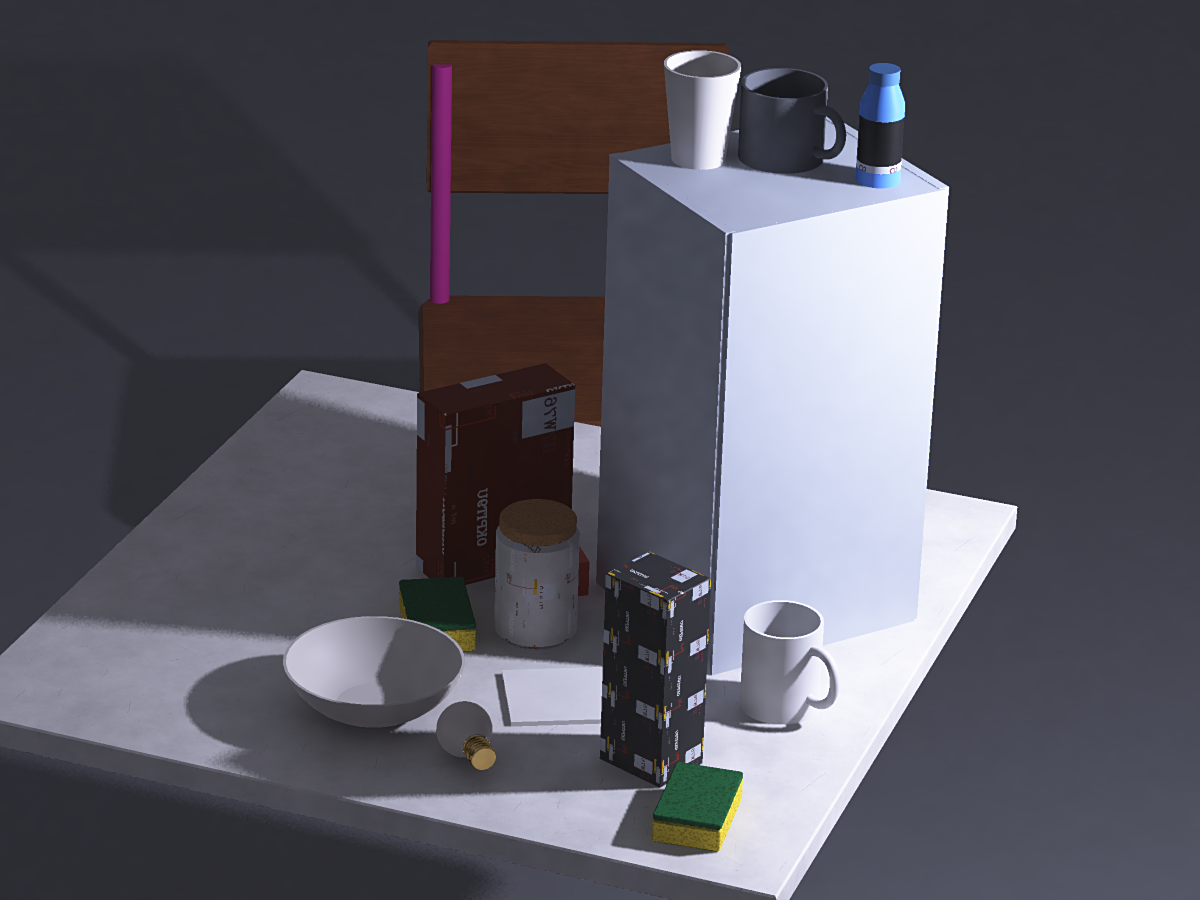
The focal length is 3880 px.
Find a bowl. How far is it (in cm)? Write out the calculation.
Position in the image: (373, 669)
Edges: (286, 672), (461, 672)
Span in the image = 461 - 286 = 175 px
Actual span ~ 17.2 cm
Distance = focal length * actual span / span in the image = 3880 * 17.2 / 175 = 381.3 cm
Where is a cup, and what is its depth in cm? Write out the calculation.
Position in the image: (700, 106)
Edges: (702, 51), (702, 169)
Span in the image = 169 - 51 = 118 px
Actual span ~ 11.9 cm
Distance = focal length * actual span / span in the image = 3880 * 11.9 / 118 = 391.3 cm
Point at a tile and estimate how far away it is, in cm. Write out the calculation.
Position in the image: (553, 696)
Edges: (506, 698), (601, 695)
Span in the image = sqrt((601 - 506)**2 + (698 - 695)**2) = 95 px
Actual span ~ 9.5 cm
Distance = focal length * actual span / span in the image = 3880 * 9.5 / 95 = 388.0 cm
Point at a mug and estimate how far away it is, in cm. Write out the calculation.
Position in the image: (784, 663)
Edges: (790, 601), (790, 723)
Span in the image = 723 - 601 = 122 px
Actual span ~ 12.3 cm
Distance = focal length * actual span / span in the image = 3880 * 12.3 / 122 = 391.2 cm
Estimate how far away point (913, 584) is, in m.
4.00
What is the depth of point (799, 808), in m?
3.69
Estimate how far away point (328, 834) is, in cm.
514.6
